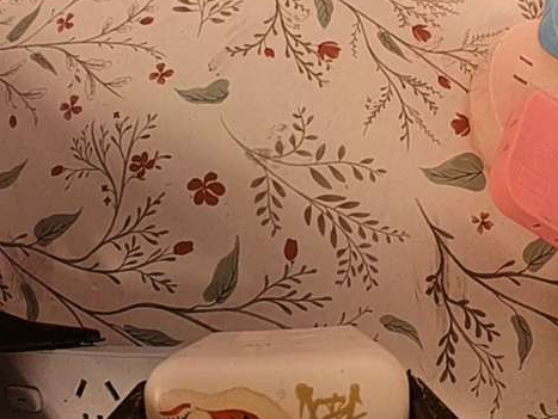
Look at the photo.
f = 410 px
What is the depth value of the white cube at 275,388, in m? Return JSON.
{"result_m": 0.074}
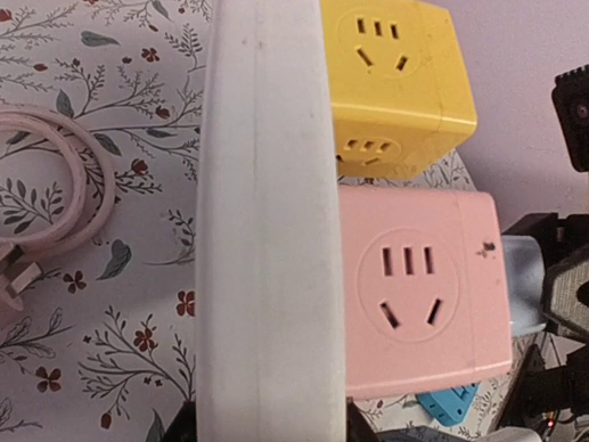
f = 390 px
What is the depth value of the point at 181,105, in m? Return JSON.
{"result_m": 0.281}
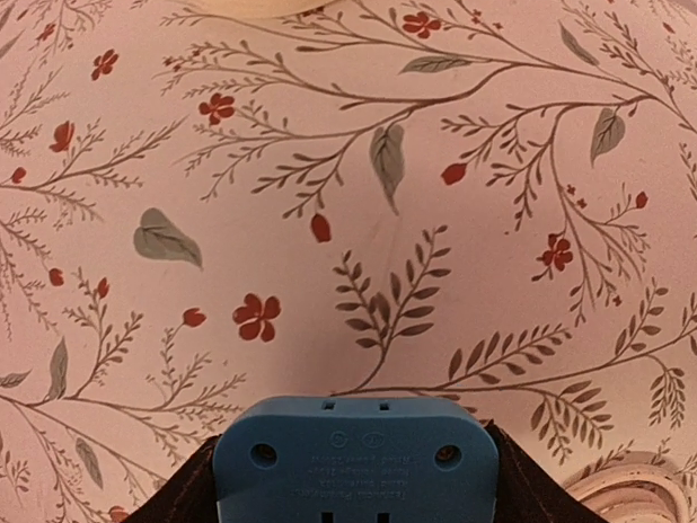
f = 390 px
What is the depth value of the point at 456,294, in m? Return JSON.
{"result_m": 0.124}
